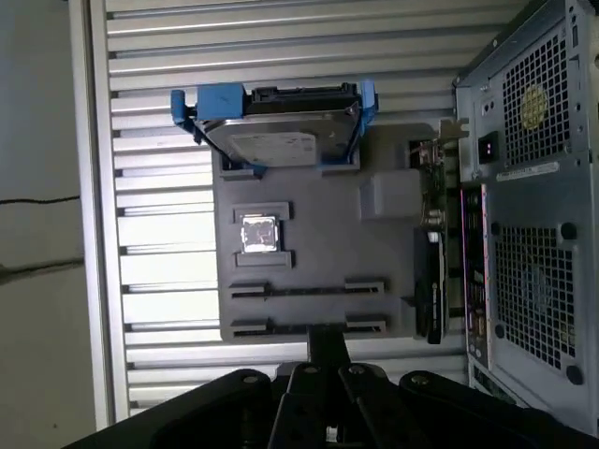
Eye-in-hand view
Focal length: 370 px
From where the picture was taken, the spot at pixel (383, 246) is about 35 centimeters away.
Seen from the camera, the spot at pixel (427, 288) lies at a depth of 29 centimeters.
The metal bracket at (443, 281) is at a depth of 28 centimeters.
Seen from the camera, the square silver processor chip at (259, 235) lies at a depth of 35 centimeters.
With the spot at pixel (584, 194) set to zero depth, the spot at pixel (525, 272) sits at 6 centimeters.
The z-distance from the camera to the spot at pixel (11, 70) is 121 centimeters.
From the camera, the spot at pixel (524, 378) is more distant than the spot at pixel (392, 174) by 4 centimeters.
